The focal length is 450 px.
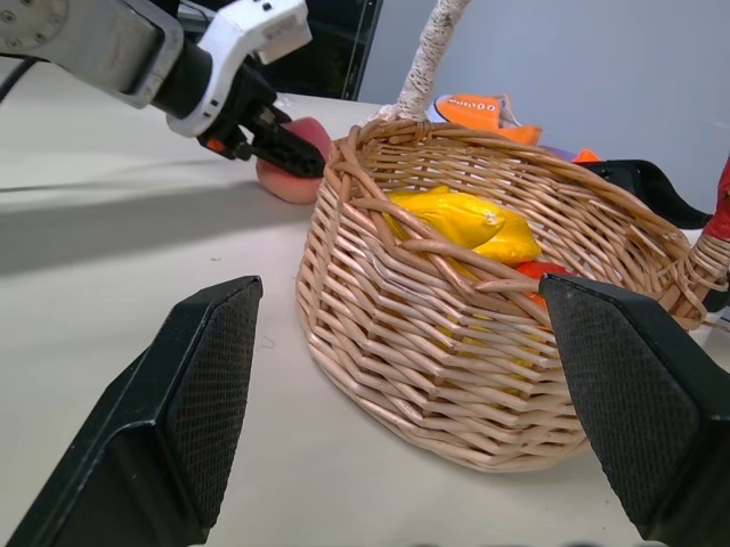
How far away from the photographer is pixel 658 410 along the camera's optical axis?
0.064 meters

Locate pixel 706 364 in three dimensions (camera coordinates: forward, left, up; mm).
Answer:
(62, -49, -13)

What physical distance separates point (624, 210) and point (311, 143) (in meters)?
0.226

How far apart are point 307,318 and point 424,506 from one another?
4.13 inches

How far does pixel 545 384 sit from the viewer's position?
173 mm

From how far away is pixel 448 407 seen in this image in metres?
0.186

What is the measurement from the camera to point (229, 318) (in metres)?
0.080

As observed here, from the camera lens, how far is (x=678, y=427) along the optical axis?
0.061 metres

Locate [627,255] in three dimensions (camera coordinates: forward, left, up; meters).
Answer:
(0.259, -0.155, 0.010)

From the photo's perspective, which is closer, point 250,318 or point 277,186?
point 250,318

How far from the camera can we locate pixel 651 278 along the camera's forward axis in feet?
0.741

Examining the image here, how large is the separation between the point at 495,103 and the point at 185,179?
1.647ft

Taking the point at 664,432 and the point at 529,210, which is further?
the point at 529,210

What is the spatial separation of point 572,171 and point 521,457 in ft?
0.614

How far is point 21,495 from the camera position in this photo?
0.148 meters

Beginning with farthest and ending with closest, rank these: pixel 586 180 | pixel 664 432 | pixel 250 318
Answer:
pixel 586 180 → pixel 250 318 → pixel 664 432

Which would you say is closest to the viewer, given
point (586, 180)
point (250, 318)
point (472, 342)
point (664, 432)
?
point (664, 432)

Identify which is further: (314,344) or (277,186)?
(277,186)

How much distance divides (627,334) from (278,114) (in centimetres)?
31.1

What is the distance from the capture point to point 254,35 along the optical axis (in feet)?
0.935

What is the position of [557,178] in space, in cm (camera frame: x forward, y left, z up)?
(30.5, -13.5, 6.4)

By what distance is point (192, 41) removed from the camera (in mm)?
291

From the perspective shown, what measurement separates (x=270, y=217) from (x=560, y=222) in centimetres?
21.5
